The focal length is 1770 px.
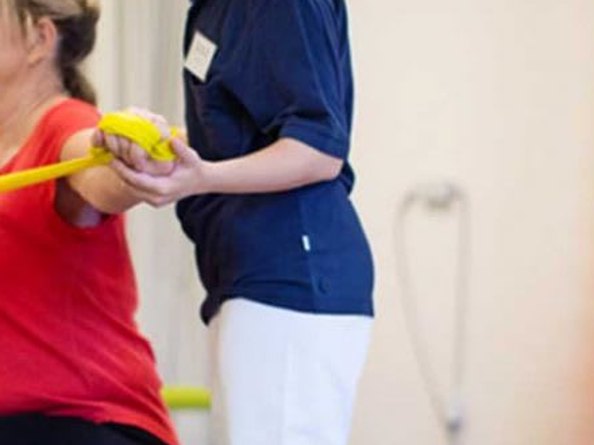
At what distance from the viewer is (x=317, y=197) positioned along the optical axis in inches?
81.6

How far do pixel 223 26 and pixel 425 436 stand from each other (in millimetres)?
3175

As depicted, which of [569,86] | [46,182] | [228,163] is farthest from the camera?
[569,86]

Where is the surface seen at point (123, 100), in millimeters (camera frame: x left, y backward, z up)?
(509, -5181, 359)

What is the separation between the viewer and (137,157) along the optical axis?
6.06 ft

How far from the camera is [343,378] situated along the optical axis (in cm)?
206

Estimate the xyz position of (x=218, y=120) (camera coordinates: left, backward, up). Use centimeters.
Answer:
(9, -212, 12)

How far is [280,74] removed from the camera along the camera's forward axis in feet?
6.64

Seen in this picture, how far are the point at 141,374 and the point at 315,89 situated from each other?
1.69 ft

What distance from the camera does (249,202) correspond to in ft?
6.81

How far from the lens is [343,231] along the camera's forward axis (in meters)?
2.09

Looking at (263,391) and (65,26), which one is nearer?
(263,391)

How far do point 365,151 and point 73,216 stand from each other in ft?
10.1

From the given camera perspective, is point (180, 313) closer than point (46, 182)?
No

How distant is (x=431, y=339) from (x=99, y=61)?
126 cm

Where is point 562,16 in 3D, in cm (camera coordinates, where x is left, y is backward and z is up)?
(-74, -499, 57)

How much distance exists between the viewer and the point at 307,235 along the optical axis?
205 cm

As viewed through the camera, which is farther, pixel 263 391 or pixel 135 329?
pixel 135 329

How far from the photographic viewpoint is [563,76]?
196 inches

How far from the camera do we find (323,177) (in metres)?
2.01

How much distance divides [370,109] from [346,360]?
3.25 meters

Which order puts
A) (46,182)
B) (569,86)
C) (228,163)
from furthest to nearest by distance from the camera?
(569,86) → (46,182) → (228,163)

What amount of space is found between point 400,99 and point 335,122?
3225 millimetres
